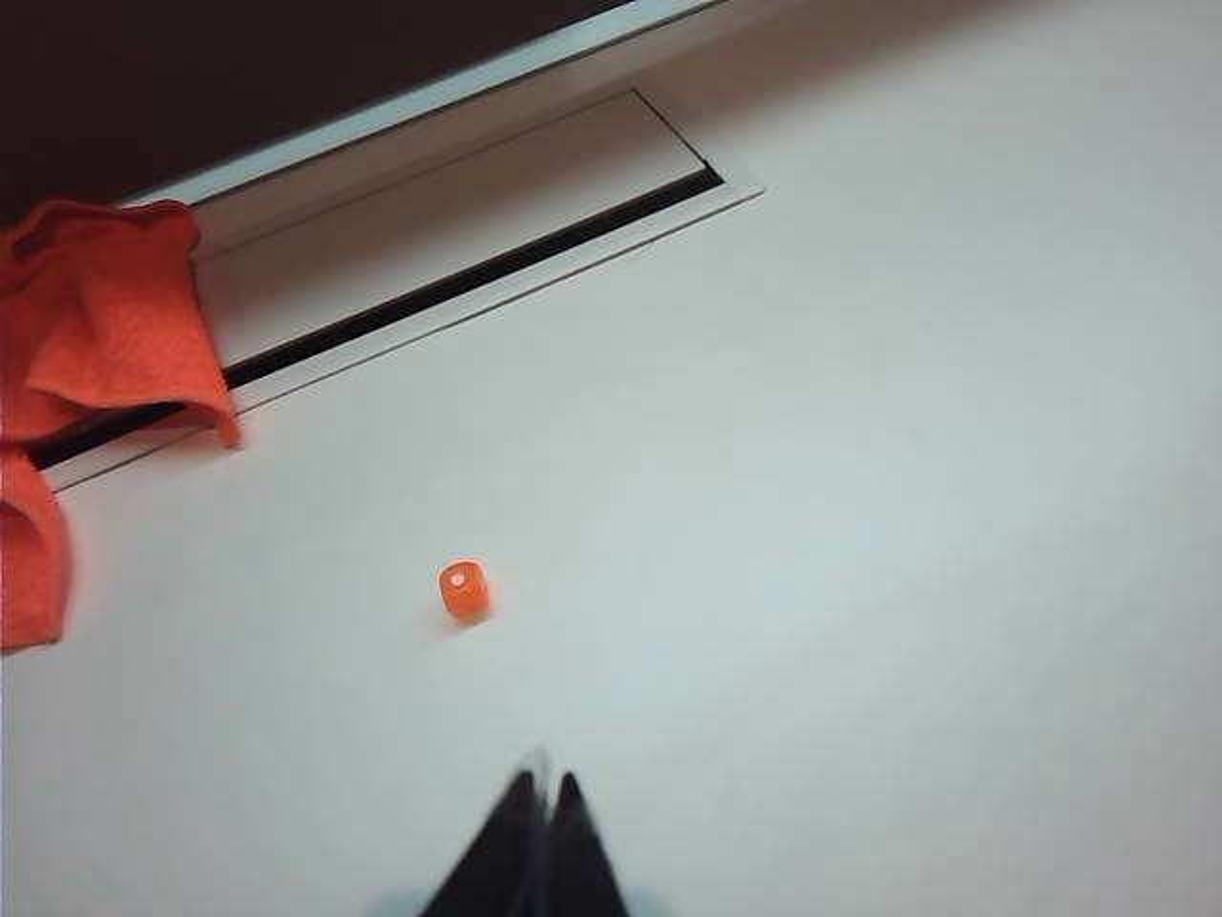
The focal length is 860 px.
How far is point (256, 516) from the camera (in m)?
0.295
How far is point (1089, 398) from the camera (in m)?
0.271
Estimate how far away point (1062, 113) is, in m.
0.357
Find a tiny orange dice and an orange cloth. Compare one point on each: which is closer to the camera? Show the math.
Tiny orange dice: at (464, 587), depth ≈ 25.1 cm
Orange cloth: at (104, 329), depth ≈ 32.5 cm
Depths: 25.1 < 32.5
Answer: tiny orange dice
